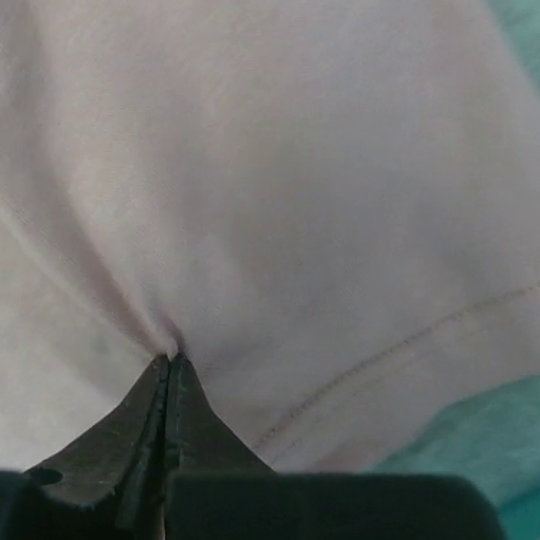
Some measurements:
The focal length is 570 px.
Tool tip moves 3 centimeters along its heading. Still short of the cloth located at (17, 178) afterwards? Return a boolean.

false

In this wrist-cam shot, is the cloth located at (17, 178) right of the fingers? Return a boolean.

false

